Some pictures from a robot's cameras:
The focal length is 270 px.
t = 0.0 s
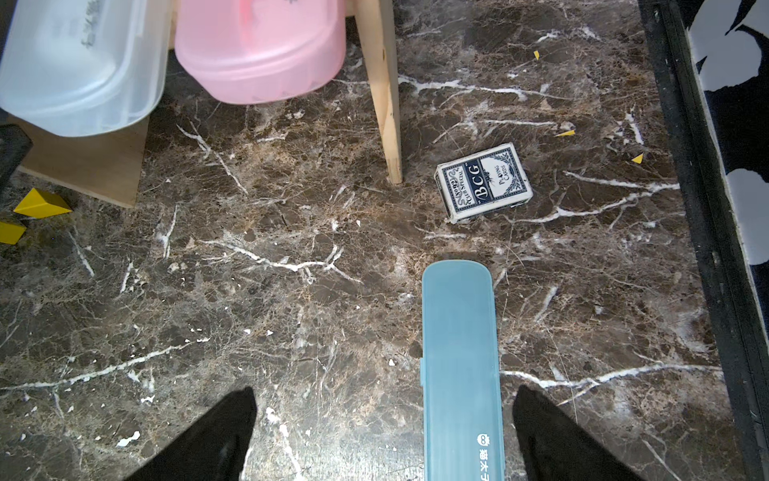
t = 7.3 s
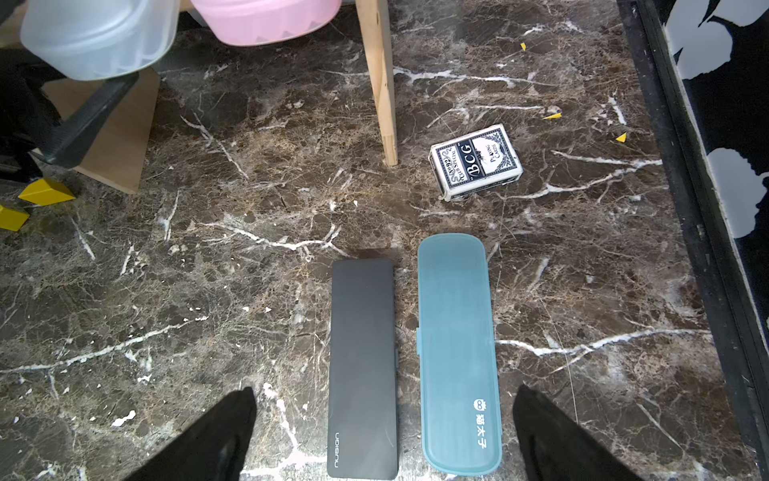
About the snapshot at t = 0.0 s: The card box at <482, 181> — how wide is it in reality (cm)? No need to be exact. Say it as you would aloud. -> Nine centimetres.
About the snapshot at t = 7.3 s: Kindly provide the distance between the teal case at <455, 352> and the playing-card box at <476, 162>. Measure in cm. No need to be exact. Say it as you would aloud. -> Twenty centimetres.
